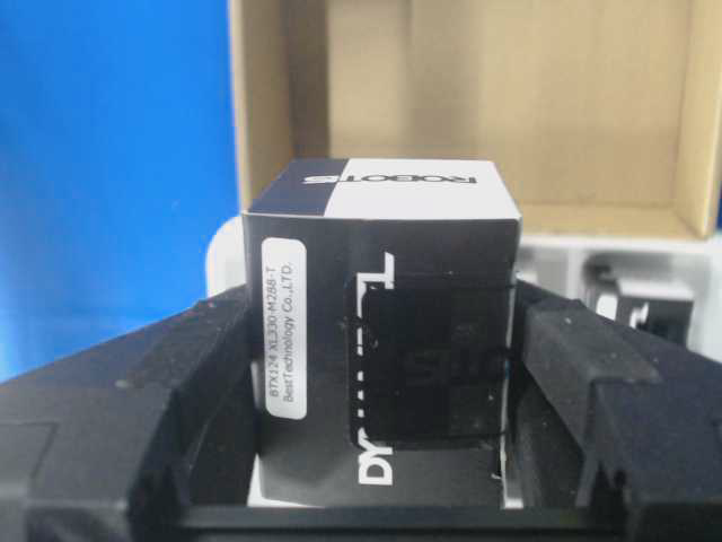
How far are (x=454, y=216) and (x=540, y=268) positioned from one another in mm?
296

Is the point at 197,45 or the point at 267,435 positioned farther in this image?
the point at 197,45

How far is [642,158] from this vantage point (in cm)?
38.5

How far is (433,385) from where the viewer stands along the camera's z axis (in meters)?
0.129

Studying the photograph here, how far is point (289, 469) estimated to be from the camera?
140 mm

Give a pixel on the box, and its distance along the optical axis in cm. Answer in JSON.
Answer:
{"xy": [377, 373], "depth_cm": 12.9}

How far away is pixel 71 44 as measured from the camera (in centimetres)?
42.8

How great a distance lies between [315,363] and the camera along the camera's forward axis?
0.429ft

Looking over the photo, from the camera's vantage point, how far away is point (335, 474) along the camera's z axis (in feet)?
0.452

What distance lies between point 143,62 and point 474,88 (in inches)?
7.45

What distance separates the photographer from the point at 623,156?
386mm

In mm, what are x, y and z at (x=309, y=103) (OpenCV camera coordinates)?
(-26, -100, 411)

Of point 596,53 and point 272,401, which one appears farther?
point 596,53

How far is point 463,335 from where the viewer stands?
0.412 feet

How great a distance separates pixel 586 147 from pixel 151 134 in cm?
24.7

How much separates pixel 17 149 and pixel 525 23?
31.0cm

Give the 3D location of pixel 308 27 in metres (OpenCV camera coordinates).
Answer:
(-0.026, -0.138, 0.401)

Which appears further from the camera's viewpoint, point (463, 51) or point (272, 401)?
point (463, 51)
